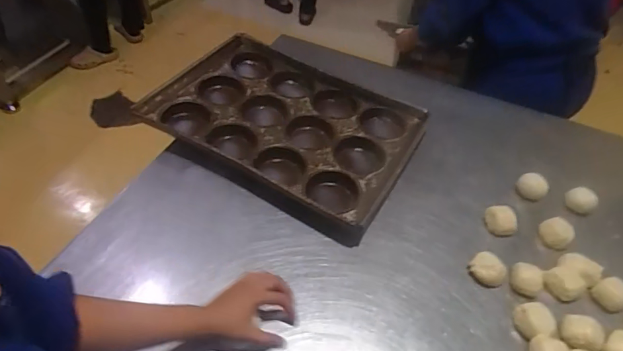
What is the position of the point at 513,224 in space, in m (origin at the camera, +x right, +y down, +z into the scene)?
(0.383, 0.093, 0.811)

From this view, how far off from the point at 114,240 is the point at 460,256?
0.619 meters

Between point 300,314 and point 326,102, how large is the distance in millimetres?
570

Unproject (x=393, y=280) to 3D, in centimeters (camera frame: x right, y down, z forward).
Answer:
(14.0, 17.9, 73.1)

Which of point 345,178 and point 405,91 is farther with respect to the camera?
point 405,91

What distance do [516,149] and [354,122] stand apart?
37.4 centimetres

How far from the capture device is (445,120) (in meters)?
1.121

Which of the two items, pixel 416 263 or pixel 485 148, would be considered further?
pixel 485 148

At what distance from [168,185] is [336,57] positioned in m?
0.656

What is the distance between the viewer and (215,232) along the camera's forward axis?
2.569 ft

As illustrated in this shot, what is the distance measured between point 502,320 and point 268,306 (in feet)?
1.242

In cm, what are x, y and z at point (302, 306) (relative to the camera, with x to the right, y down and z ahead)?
(-1.4, 21.0, 68.7)

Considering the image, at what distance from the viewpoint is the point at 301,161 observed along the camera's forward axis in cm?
89.7

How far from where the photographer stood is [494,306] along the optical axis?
2.325 ft

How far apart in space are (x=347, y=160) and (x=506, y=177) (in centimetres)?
33.6

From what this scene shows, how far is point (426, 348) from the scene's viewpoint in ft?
2.133

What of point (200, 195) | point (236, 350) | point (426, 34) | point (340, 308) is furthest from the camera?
point (426, 34)

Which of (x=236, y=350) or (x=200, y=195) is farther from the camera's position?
(x=200, y=195)

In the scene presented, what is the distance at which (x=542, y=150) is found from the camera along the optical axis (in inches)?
37.44

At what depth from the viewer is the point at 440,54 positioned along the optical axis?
1696mm

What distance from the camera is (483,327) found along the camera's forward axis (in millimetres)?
683

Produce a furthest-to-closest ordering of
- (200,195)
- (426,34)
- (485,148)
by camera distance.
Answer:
(426,34), (485,148), (200,195)

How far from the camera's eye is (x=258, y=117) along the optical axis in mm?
1035
